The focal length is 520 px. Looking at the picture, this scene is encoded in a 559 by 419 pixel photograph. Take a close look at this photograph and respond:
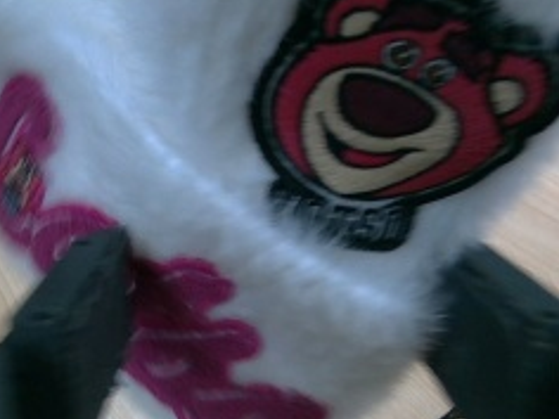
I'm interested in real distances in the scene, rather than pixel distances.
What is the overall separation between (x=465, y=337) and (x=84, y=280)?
0.060 meters

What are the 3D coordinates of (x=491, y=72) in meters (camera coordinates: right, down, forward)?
(0.031, -0.020, 0.079)

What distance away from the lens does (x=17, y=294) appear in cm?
30.9

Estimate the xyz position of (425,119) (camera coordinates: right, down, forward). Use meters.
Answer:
(0.023, -0.015, 0.087)

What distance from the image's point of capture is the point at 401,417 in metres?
0.267

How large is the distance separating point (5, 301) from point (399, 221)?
11.54 inches

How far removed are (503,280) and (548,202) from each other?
352 millimetres

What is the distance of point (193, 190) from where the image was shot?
4.23 inches

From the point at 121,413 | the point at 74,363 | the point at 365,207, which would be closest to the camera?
the point at 74,363

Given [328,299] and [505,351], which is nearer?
[505,351]

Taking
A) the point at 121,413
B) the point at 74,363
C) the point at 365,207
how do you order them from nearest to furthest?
the point at 74,363 < the point at 365,207 < the point at 121,413

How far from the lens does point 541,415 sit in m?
0.071

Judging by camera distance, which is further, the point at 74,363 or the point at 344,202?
the point at 344,202

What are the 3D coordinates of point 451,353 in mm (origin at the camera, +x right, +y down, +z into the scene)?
(28, 24, 87)

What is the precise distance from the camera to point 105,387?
8.0cm

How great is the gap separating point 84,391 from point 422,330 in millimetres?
56

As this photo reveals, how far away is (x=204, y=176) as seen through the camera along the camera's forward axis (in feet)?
0.354

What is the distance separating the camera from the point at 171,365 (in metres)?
0.124

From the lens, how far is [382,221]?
95mm

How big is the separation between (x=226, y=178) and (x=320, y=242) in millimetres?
24

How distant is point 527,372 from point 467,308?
1.4 centimetres

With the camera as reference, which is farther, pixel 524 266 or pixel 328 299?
pixel 524 266

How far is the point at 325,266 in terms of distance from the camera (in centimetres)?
10.9
